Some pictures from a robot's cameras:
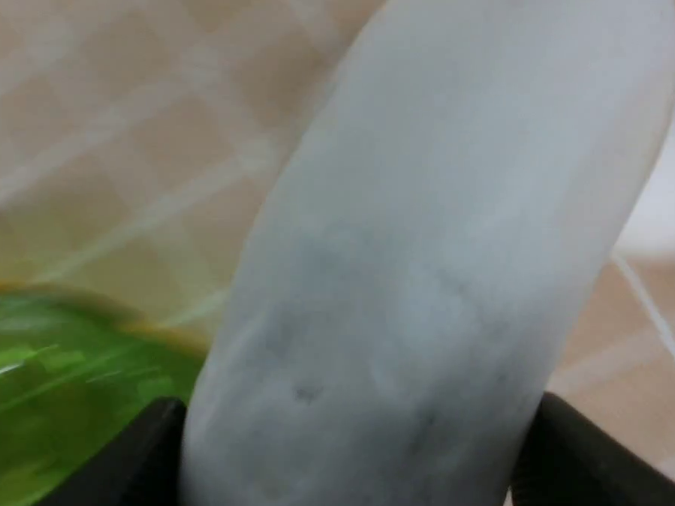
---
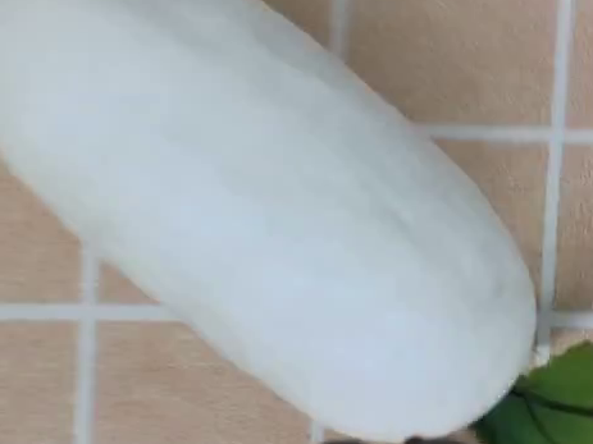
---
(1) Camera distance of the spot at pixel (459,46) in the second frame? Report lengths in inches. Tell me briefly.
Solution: Maybe 9.5 inches.
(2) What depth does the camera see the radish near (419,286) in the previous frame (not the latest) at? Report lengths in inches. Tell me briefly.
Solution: I'd say 3.3 inches.
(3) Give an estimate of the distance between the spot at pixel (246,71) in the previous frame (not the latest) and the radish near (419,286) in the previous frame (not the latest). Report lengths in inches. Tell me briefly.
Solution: Roughly 6.3 inches in a straight line.
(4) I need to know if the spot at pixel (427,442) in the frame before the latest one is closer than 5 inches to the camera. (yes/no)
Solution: Yes
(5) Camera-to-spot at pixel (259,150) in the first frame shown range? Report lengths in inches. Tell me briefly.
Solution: Roughly 8.9 inches.
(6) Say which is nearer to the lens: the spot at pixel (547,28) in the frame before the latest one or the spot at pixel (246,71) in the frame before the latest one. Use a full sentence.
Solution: The spot at pixel (547,28) in the frame before the latest one is closer to the camera.
